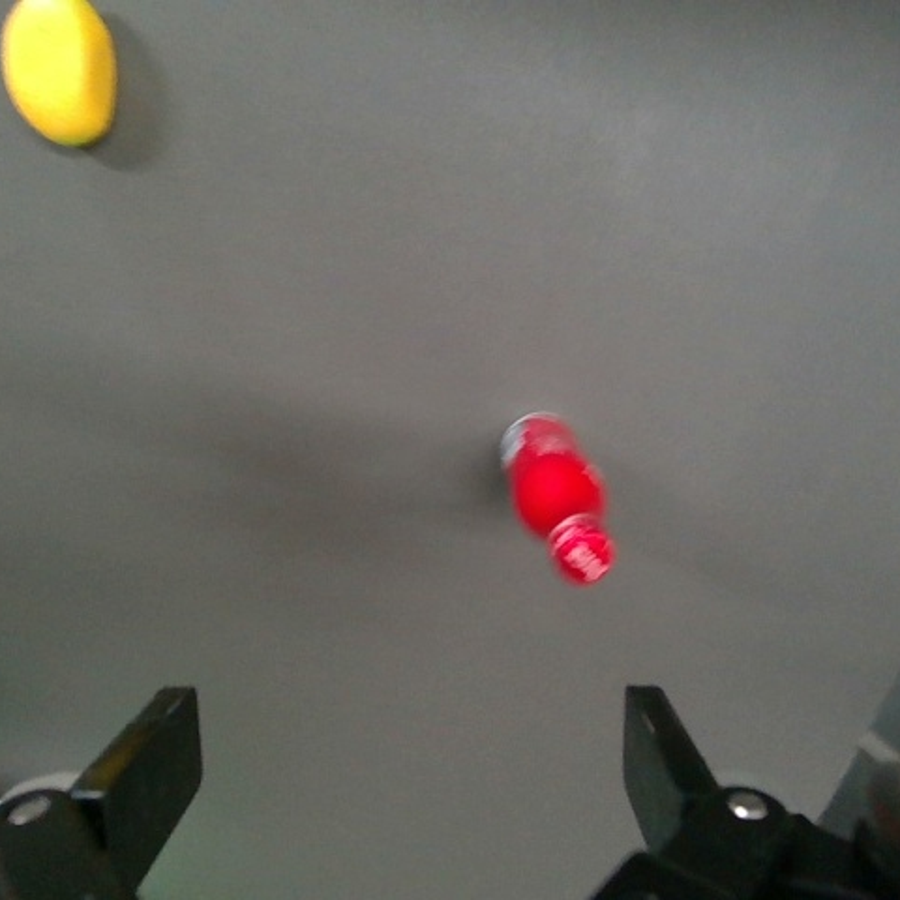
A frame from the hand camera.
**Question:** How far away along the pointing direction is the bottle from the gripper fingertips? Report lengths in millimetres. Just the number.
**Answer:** 225

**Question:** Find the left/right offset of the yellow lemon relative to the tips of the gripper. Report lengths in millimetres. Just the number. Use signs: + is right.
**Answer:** -208

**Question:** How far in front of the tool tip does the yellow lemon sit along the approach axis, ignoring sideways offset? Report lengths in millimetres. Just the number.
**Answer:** 270

